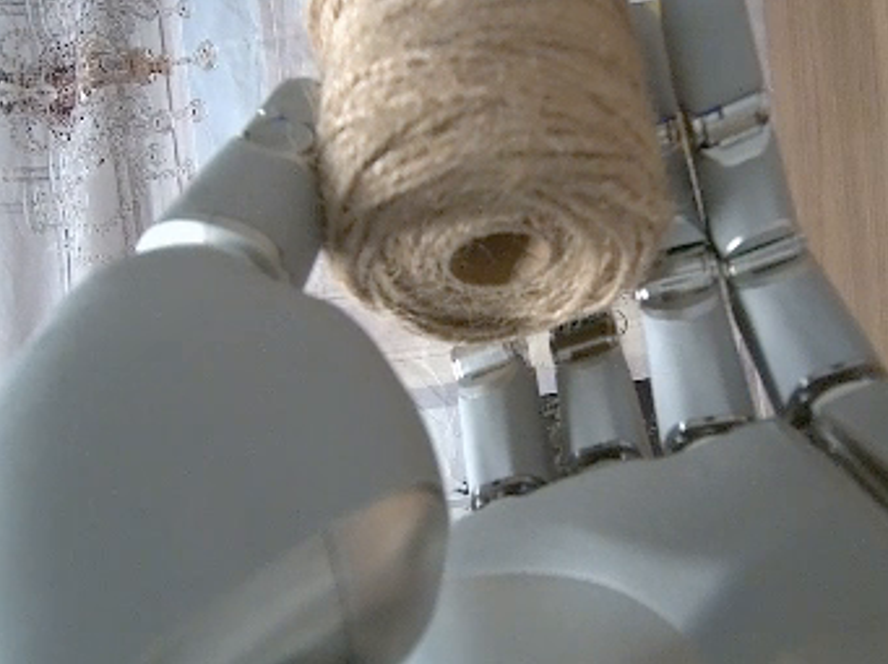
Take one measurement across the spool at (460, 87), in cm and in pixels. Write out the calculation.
Actual size ≈ 5.2 cm
Edges: (316, 98), (643, 74)
Apparent size = √((643 - 316)² + (98 - 74)²) = 328 px
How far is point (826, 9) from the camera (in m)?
0.453
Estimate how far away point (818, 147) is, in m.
0.486
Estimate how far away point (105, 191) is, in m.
0.588
